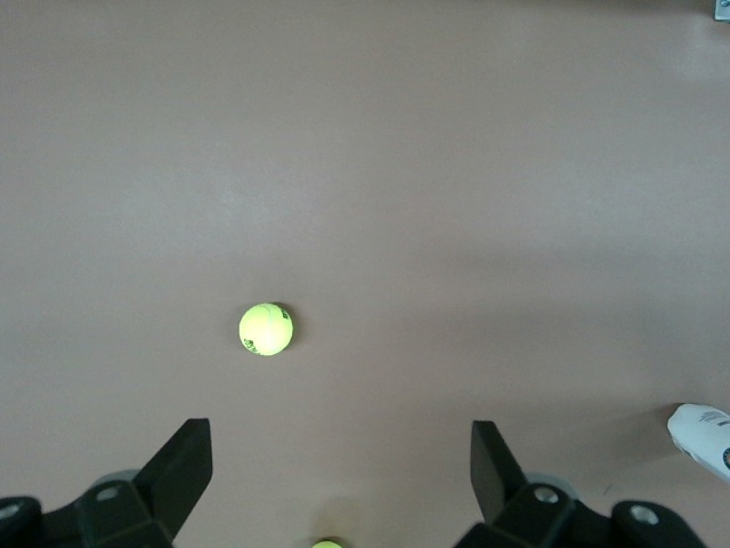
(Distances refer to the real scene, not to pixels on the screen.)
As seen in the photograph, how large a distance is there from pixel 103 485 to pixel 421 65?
0.58 m

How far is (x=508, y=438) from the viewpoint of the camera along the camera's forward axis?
633mm

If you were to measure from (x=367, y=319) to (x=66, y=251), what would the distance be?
42.2 cm

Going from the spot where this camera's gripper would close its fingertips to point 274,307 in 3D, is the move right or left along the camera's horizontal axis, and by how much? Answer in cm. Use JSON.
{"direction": "left", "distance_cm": 11.2}

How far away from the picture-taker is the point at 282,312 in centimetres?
57.7

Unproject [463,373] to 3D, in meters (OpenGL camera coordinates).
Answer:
(0.134, -0.133, -0.621)

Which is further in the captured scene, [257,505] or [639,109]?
[257,505]

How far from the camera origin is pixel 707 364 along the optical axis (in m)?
0.62

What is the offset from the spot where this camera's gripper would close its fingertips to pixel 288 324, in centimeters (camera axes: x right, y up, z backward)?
(-9.4, 0.3, -41.1)

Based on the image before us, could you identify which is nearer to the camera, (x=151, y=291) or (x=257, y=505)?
(x=151, y=291)

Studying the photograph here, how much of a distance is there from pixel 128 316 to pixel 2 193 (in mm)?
231

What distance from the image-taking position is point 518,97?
22.72 inches

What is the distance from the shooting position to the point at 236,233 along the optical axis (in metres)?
0.60

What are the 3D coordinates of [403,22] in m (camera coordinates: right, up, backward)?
(0.045, 0.331, -0.566)

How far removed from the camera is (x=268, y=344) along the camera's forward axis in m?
0.56

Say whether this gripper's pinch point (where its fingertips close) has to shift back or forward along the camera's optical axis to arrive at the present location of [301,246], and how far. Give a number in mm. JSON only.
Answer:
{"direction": "forward", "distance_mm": 435}

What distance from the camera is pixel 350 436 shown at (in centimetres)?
63.3

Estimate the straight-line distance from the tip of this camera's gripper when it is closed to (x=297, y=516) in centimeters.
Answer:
57.2

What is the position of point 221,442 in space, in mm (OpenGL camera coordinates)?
(-211, -235, -634)

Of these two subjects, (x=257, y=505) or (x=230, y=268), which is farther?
(x=257, y=505)

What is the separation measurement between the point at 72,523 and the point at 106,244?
1.911ft

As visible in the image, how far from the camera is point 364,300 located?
0.61 m

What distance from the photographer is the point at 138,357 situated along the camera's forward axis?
61.8 centimetres

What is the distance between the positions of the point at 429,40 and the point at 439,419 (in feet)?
1.68

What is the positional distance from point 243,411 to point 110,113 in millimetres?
441
